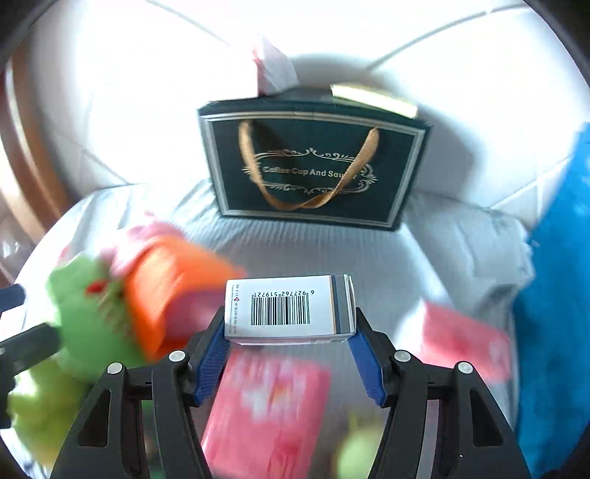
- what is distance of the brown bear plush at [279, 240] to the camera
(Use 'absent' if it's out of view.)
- absent
- Point to a small white box, then give the depth in centimetres. (Use 'absent' if it's out of view.)
- [290, 311], 10cm
- Is the spot at [179, 281] further back in the scene than the spot at [343, 63]? True or false?
- false
- Next, the distance between the spot at [261, 147] and the spot at [173, 325].
- 23cm
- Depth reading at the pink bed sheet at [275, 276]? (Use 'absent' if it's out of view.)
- absent
